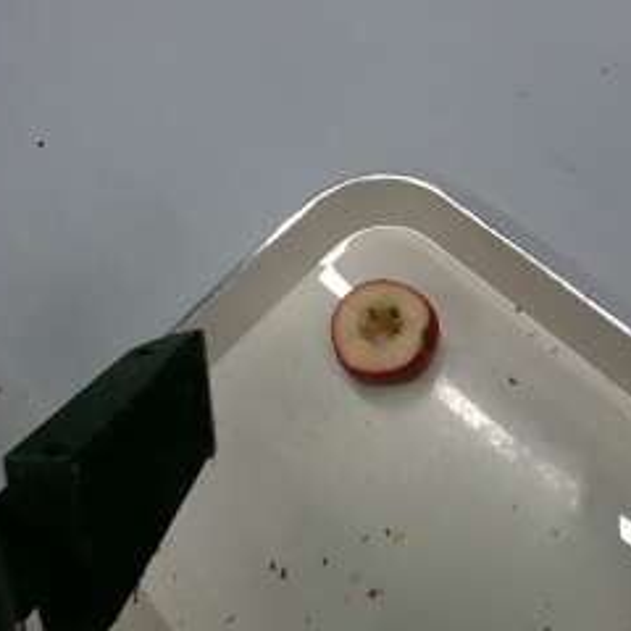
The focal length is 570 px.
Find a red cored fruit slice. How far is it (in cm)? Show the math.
Position in the image: (382, 322)
Edge pixels: (332, 332), (437, 332)
Span in pixels = 437 - 332 = 105 px
Actual span ~ 2.8 cm
Distance from the camera = focal length * actual span / span in pixels = 570 * 2.8 / 105 = 15.2 cm
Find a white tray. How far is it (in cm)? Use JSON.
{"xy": [479, 498], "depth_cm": 15.0}
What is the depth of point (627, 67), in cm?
19.6
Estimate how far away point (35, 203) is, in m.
0.217
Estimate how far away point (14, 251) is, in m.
0.210
